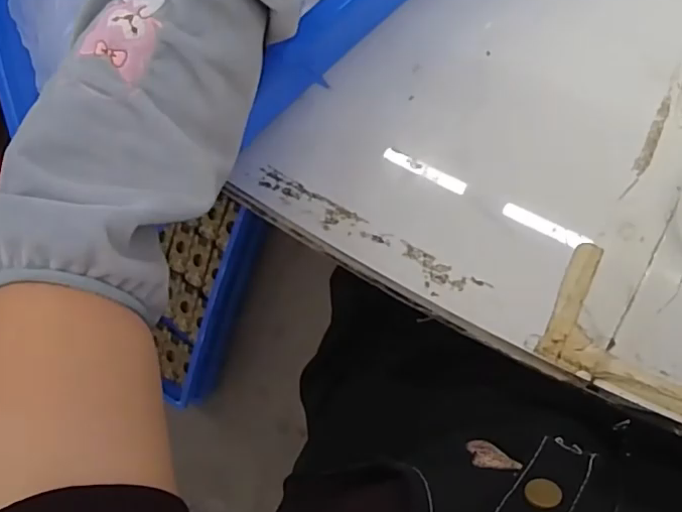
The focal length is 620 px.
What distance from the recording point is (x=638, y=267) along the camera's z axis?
1.031ft

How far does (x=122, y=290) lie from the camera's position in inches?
9.77

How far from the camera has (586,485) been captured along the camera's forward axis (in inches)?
9.16

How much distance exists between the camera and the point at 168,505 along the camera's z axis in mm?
208

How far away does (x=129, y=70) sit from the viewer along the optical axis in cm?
26.5

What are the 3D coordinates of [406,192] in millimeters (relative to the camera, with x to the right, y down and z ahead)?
(39, -38, 368)

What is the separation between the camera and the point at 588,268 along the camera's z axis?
325 mm

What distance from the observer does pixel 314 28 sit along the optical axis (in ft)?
1.036

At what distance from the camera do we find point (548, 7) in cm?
33.3

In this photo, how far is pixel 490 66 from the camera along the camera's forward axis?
34.8cm
